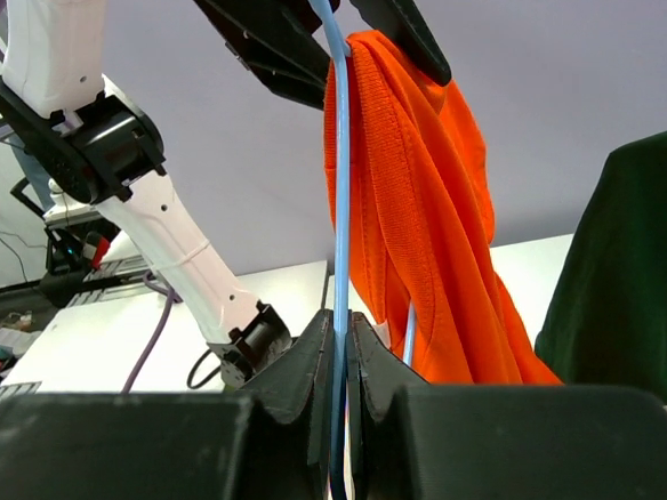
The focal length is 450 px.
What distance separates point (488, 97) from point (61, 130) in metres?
0.531

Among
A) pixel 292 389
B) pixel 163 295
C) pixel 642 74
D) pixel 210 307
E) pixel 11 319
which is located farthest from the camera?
pixel 11 319

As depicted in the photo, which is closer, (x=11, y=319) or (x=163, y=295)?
(x=163, y=295)

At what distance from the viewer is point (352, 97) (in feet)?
0.537

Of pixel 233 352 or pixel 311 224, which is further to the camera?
pixel 311 224

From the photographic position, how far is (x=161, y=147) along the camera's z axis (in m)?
0.451

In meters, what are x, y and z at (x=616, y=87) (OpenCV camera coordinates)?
(0.392, -0.226, 0.615)

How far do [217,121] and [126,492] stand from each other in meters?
0.714

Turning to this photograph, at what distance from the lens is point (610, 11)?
0.564m

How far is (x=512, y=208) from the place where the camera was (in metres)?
0.737

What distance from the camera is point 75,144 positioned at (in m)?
0.394

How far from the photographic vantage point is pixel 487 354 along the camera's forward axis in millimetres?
176

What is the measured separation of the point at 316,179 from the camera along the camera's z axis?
736 millimetres

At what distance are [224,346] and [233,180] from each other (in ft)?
1.092

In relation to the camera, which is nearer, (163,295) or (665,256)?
(665,256)

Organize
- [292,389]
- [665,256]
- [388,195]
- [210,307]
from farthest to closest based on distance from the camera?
[210,307], [665,256], [388,195], [292,389]

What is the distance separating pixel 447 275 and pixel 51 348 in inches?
35.54

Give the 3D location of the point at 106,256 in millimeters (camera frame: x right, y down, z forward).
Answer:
(-543, 15, 1080)

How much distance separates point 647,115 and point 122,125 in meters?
0.683

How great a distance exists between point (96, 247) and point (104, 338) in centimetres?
29.1

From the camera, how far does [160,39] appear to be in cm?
63.0

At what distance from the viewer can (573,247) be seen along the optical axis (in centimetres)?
40.7

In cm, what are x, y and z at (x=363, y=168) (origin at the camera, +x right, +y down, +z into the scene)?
(1.2, -3.1, 17.1)
